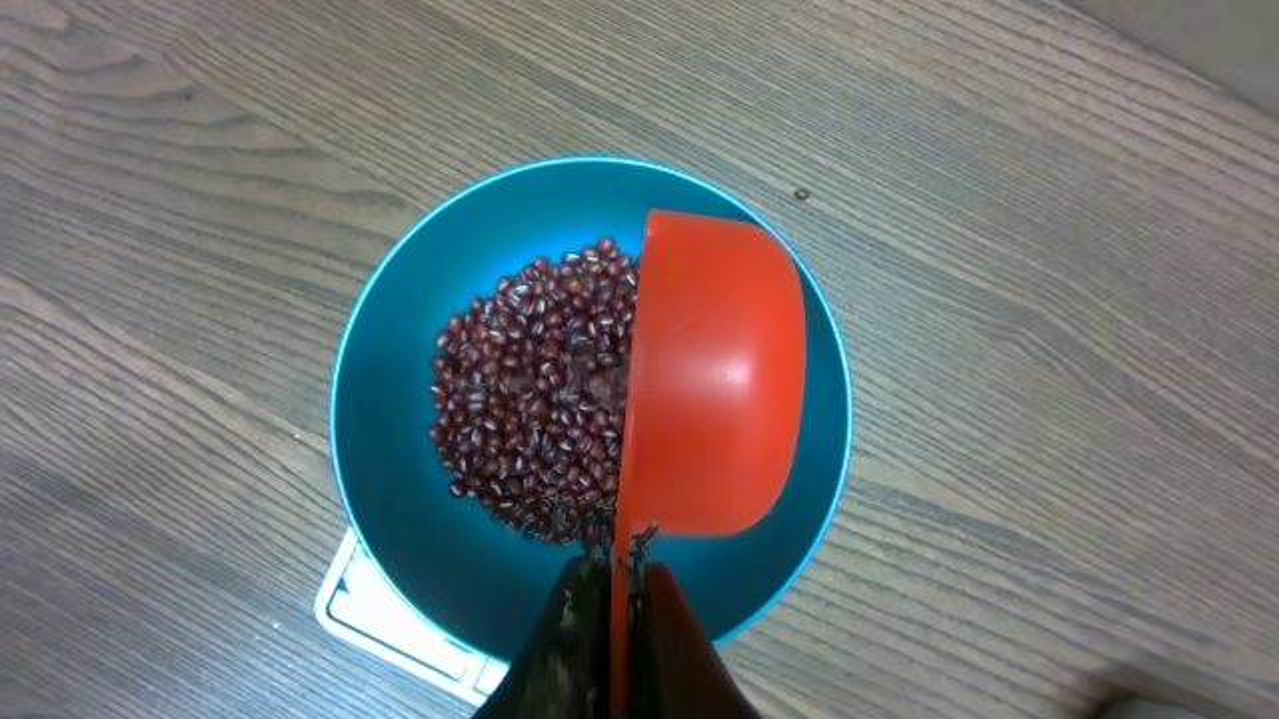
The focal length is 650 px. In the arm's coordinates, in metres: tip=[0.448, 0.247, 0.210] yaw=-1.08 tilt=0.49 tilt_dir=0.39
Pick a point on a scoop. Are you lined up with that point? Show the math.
Scoop: at (716, 338)
Spot straight below the gripper: (612, 470)
Gap right in the picture ≈ 0.013 m
Gap up in the picture ≈ 0.039 m
Picture right, in the arm's axes = (cos(yaw), sin(yaw)) = (cos(-1.08), sin(-1.08)) = (0.471, -0.882)
Picture up, in the arm's axes = (-sin(yaw), cos(yaw)) = (0.882, 0.471)
Move = gap right × picture right + gap up × picture up = 0.013 × (0.471, -0.882) + 0.039 × (0.882, 0.471) = (0.041, 0.007) m
Target = tip + move = (0.448, 0.247) + (0.041, 0.007) = (0.489, 0.254) m
Distance to move = √(0.041² + 0.007²) = 0.042 m
Lined up (within 0.02 m)? 0.042 ≥ 0.02, so no
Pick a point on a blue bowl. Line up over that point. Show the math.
Blue bowl: at (472, 576)
Spot straight below the gripper: (612, 470)
Gap right in the picture ≈ -0.051 m
Gap up in the picture ≈ -0.035 m
Picture right, in the arm's axes = (cos(yaw), sin(yaw)) = (cos(-1.08), sin(-1.08)) = (0.471, -0.882)
Picture up, in the arm's axes = (-sin(yaw), cos(yaw)) = (0.882, 0.471)
Move = gap right × picture right + gap up × picture up = -0.051 × (0.471, -0.882) + (-0.035) × (0.882, 0.471) = (-0.055, 0.028) m
Target = tip + move = (0.448, 0.247) + (-0.055, 0.028) = (0.393, 0.275) m
Distance to move = √((-0.055)² + 0.028²) = 0.062 m
Lined up before the move (within 0.02 m)? 0.062 ≥ 0.02, so no
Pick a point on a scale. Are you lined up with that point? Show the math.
Scale: at (366, 616)
Spot straight below the gripper: (612, 470)
Gap right in the picture ≈ -0.107 m
Gap up in the picture ≈ -0.068 m
Picture right, in the arm's axes = (cos(yaw), sin(yaw)) = (cos(-1.08), sin(-1.08)) = (0.471, -0.882)
Picture up, in the arm's axes = (-sin(yaw), cos(yaw)) = (0.882, 0.471)
Move = gap right × picture right + gap up × picture up = -0.107 × (0.471, -0.882) + (-0.068) × (0.882, 0.471) = (-0.110, 0.062) m
Target = tip + move = (0.448, 0.247) + (-0.110, 0.062) = (0.338, 0.309) m
Distance to move = √((-0.110)² + 0.062²) = 0.126 m
Lined up (within 0.02 m)? 0.126 ≥ 0.02, so no
